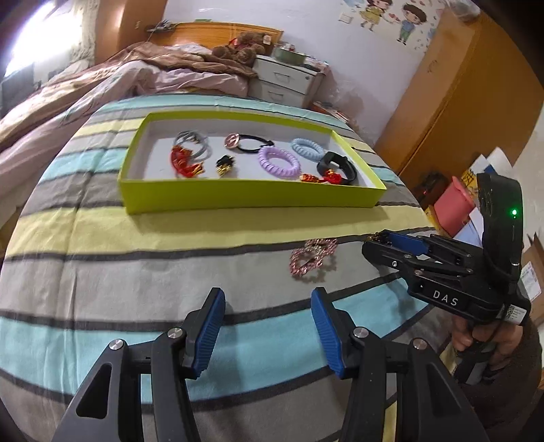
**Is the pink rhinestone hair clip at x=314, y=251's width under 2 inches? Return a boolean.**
true

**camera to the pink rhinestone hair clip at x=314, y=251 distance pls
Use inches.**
approximately 6.9 inches

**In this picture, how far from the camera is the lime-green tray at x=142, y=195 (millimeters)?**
approximately 134 millimeters

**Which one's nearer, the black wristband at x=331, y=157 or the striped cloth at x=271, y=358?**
the striped cloth

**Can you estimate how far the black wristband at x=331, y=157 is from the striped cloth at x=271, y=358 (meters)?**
approximately 0.250 meters

